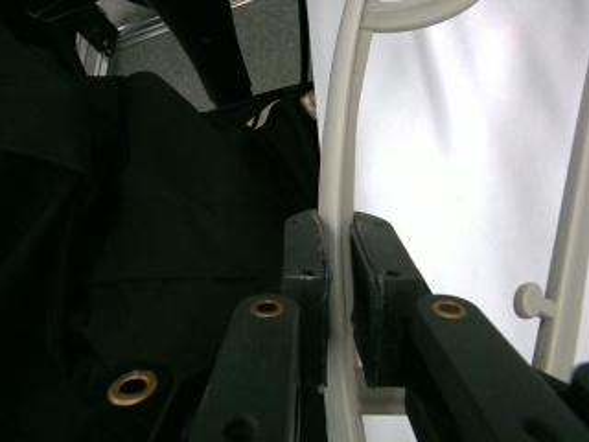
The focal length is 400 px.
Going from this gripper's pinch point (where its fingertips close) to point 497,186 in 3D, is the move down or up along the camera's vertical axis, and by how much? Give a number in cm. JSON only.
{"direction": "up", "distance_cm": 2.6}

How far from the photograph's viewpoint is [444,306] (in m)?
0.072

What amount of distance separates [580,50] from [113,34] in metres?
1.689

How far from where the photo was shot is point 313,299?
0.077 m

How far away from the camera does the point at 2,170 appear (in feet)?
0.742

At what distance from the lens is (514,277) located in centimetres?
18.3

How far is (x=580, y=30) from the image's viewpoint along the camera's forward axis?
0.215 metres

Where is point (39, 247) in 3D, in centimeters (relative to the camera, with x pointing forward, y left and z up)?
(24.7, 15.7, -1.7)

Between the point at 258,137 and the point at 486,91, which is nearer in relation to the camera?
the point at 486,91

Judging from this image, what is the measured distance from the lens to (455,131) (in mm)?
217

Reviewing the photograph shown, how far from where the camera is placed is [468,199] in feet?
0.662

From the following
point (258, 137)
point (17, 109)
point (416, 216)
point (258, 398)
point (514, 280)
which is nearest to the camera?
point (258, 398)

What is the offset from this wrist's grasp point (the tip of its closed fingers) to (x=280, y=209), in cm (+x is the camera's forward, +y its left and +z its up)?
(18.7, 2.1, 1.7)

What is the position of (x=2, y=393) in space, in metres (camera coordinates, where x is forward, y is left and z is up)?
(0.254, 0.185, -0.110)

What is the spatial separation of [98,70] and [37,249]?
4.916ft

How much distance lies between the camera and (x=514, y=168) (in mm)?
200

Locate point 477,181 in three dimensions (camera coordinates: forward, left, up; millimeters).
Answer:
(204, -95, 20)

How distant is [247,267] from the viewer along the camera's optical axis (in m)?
0.269

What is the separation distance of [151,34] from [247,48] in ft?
1.455

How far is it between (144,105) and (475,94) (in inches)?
10.10

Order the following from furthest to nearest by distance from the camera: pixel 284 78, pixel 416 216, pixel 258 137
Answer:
pixel 284 78 > pixel 258 137 > pixel 416 216

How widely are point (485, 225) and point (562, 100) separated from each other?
0.262 feet

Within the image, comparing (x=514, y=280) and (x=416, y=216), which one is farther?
(x=416, y=216)

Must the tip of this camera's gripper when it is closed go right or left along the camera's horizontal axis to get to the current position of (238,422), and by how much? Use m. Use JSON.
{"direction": "left", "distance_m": 0.018}

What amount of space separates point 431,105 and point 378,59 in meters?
0.050

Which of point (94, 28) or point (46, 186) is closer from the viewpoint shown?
point (46, 186)

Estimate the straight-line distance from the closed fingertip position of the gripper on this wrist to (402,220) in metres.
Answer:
0.108
